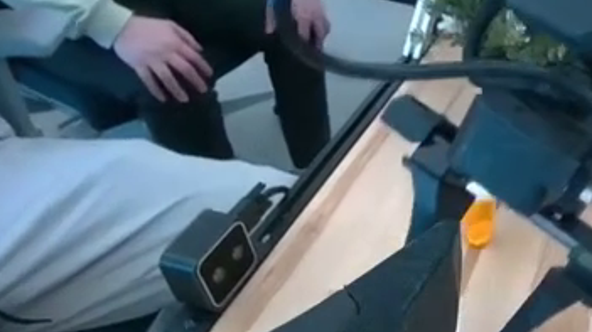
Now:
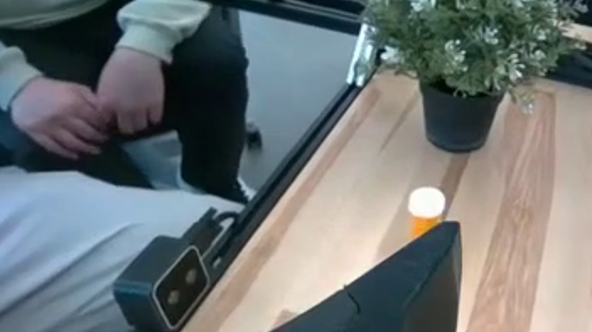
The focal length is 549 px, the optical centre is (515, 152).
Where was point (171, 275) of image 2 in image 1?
[216, 251]
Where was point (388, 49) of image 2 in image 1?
[445, 18]
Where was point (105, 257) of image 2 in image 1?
[166, 225]
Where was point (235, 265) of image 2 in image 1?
[284, 242]
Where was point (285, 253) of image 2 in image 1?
[335, 232]
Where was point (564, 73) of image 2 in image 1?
out of view
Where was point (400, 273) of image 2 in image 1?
on the gripper
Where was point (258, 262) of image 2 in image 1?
[307, 239]
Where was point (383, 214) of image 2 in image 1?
hidden
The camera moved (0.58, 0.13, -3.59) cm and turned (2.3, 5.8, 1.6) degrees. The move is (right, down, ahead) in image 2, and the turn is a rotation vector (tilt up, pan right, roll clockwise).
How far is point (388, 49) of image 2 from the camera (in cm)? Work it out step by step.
In image 1: (445, 18)
Lens distortion: small
Without the rotation = (445, 18) rotated by (-2.3, -5.8, -1.6) degrees = (385, 42)
Shift in y = 42 - 49 = -7 px, too small to triangulate
Depth ≈ 46.7 cm
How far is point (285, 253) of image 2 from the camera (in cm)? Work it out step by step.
In image 1: (335, 232)
Lens distortion: small
Without the rotation = (335, 232) rotated by (-2.3, -5.8, -1.6) degrees = (272, 264)
Shift in x = 272 - 285 = -13 px
Pixels from centre = 272 - 515 = -243 px
Depth = (focal length · move right - pixels from centre · move ahead) / shift = (549 · 0.58 - (-243) · (-3.59)) / (-13) = (318.42 - 872.37) / (-13) = -553.95 / (-13) = 42.6 cm
